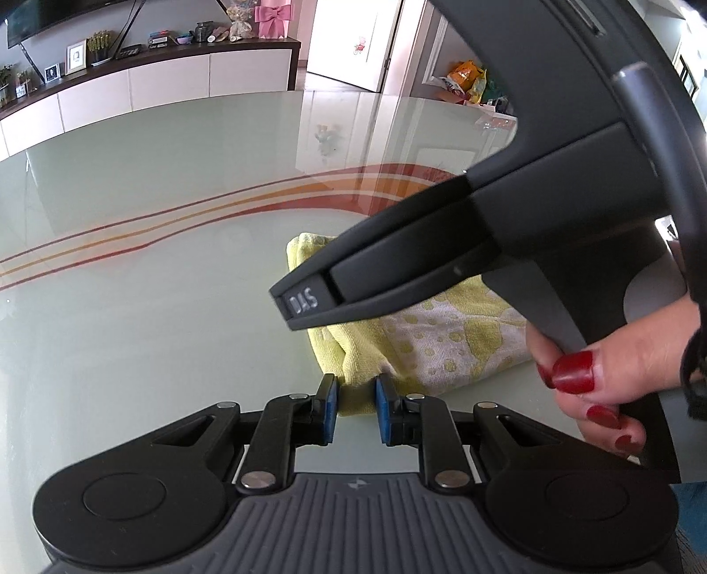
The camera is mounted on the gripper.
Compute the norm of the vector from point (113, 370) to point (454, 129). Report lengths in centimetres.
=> about 62.6 cm
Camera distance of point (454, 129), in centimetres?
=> about 54.7 cm
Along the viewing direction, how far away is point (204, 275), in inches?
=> about 9.2 in
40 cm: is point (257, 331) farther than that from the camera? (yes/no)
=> no
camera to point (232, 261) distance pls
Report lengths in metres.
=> about 0.246 m
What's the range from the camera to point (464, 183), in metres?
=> about 0.063 m
